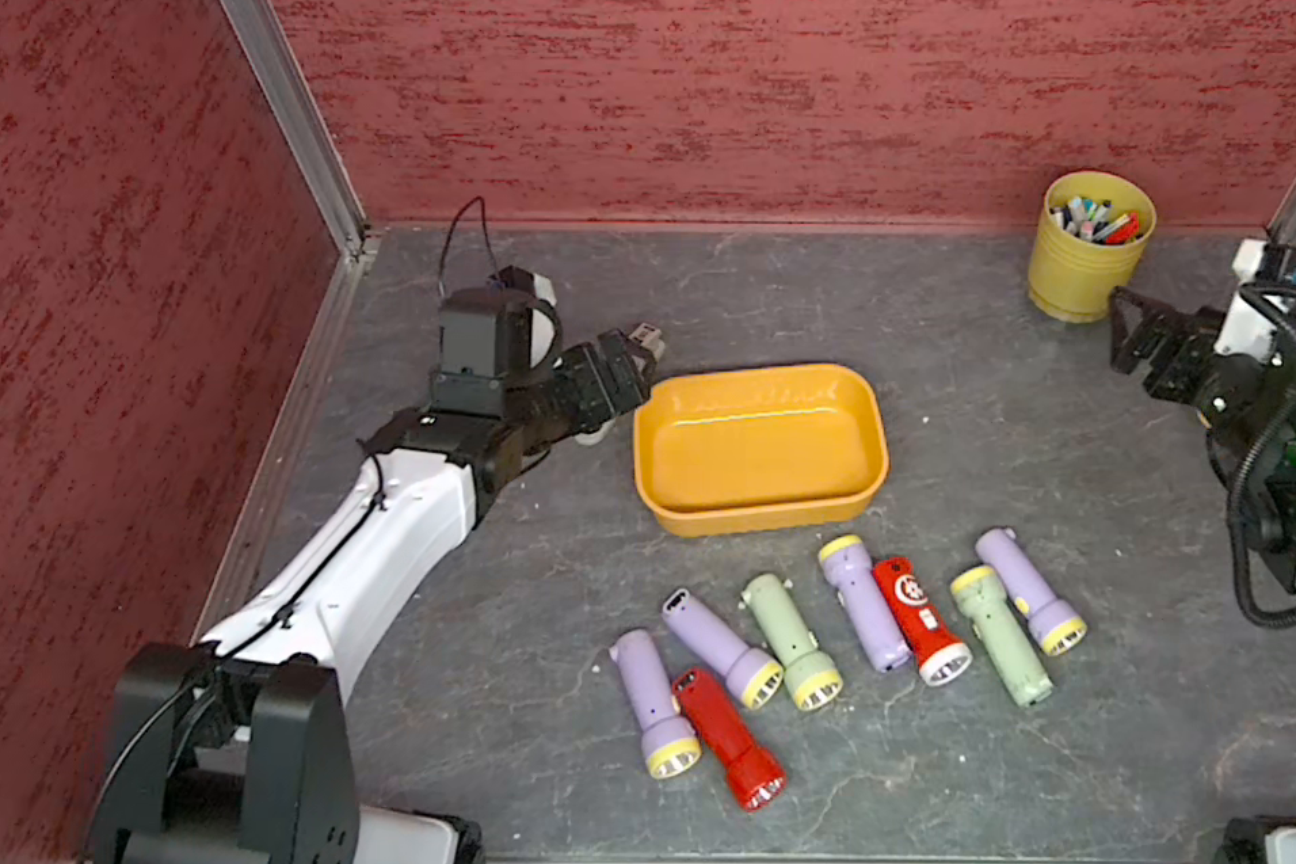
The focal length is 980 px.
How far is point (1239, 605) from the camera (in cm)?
61.0
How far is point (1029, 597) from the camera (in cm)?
90.2
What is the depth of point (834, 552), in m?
0.92
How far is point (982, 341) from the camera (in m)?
1.13
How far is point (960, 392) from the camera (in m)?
1.08
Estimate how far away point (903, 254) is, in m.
1.21
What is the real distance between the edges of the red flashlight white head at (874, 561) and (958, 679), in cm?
12.6
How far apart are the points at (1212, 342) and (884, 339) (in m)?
0.43
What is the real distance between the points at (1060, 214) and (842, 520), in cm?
42.2
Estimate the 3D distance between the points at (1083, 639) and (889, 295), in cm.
45.0
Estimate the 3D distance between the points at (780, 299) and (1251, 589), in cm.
65.6
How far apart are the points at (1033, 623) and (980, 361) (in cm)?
32.0
